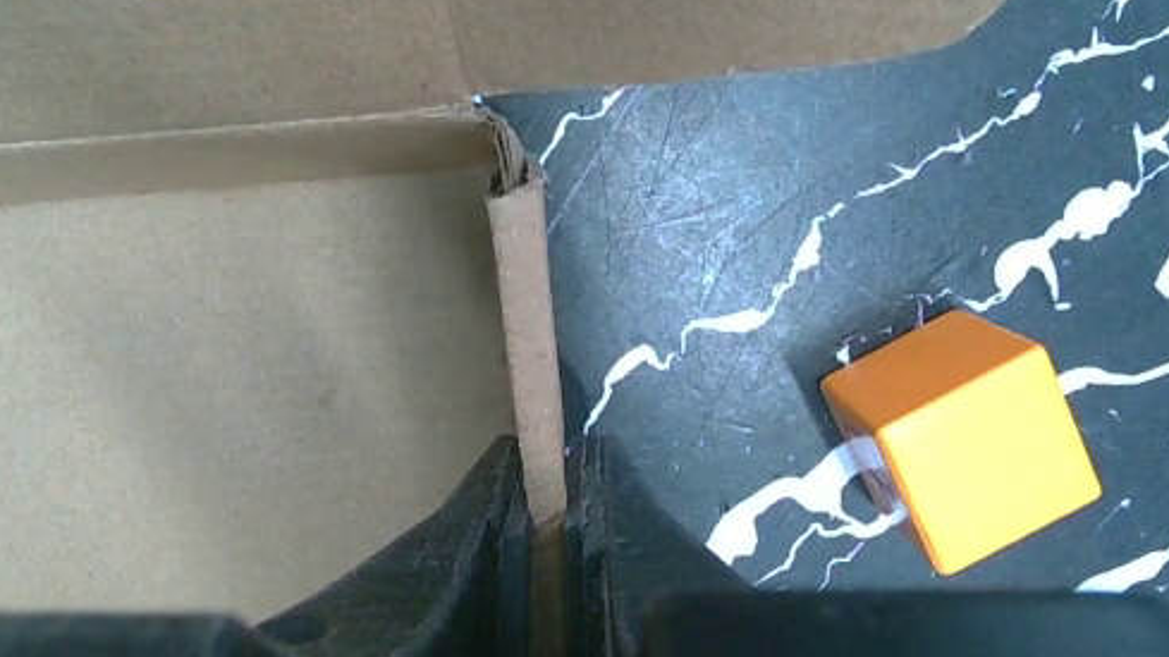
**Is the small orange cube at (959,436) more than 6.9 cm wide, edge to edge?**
no

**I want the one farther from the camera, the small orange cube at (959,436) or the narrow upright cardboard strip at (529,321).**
the small orange cube

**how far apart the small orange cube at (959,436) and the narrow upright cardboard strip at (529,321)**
7 cm

